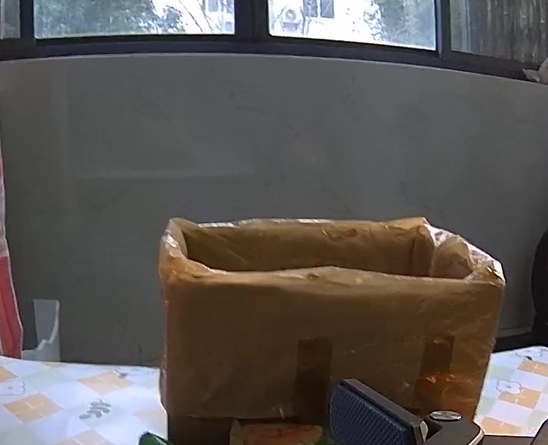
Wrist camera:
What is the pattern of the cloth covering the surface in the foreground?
Checked, with floral motifs
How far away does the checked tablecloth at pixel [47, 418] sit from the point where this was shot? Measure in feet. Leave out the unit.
1.8
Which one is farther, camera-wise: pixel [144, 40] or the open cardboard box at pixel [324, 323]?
pixel [144, 40]
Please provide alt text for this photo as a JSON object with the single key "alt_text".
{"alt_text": "An open brown box lined with clear plastic stands on a patterned tablecloth in front of a grey wall with windows above."}
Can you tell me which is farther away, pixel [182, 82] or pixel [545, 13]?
pixel [545, 13]
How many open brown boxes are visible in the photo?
One
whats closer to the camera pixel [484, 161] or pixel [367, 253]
pixel [367, 253]
